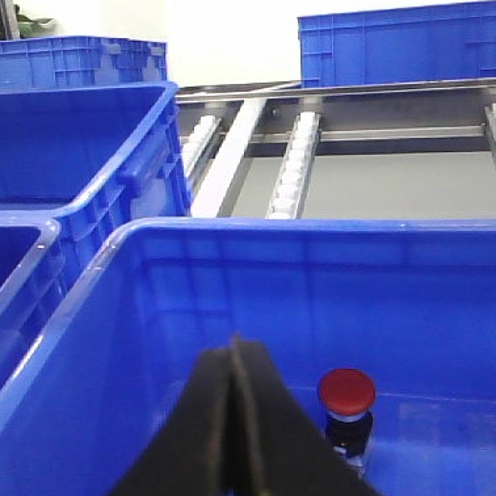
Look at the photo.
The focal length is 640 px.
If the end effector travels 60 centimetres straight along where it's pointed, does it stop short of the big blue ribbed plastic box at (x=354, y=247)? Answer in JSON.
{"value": false}
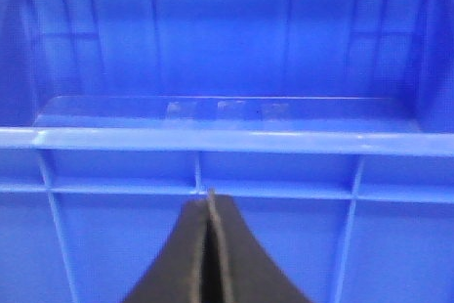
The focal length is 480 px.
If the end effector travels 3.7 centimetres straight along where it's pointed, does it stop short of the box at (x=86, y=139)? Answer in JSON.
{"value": true}
